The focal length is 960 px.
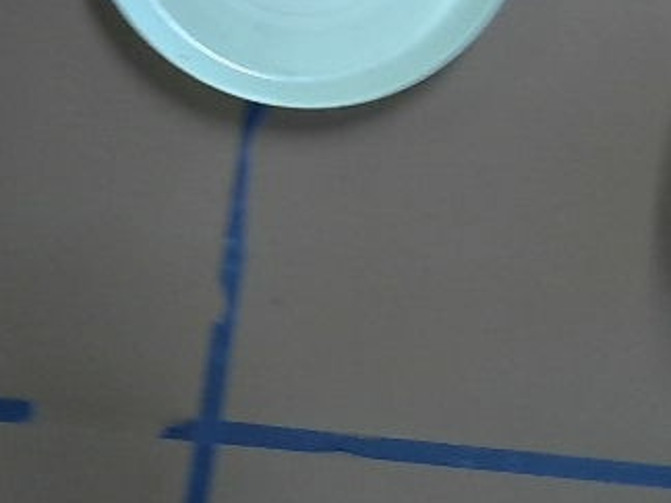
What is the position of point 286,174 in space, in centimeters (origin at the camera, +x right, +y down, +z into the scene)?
(-2.1, -3.3, 40.7)

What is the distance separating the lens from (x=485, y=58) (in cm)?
41.9

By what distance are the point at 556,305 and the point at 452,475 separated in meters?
0.09

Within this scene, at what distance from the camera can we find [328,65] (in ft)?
1.32

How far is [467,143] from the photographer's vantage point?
41.9cm

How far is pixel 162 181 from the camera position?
0.40m

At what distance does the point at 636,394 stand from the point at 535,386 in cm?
4.7

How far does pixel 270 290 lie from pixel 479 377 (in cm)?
9.9

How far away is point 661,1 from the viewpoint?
0.43 meters

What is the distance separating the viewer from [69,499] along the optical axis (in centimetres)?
39.8

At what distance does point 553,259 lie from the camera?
42.7 centimetres

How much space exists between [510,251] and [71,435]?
20.3 centimetres

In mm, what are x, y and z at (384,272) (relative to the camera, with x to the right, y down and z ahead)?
(21, 9, 415)

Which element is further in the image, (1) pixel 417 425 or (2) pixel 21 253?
(1) pixel 417 425

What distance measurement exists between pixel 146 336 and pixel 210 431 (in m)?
0.05

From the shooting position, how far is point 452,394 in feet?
1.38

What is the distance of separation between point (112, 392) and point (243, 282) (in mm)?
71

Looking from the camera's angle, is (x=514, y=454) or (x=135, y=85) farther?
(x=514, y=454)

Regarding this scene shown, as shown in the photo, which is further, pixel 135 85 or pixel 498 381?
pixel 498 381

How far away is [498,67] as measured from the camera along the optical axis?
1.377ft

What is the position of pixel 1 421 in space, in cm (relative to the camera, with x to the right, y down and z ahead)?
(-13.8, 7.0, 39.3)
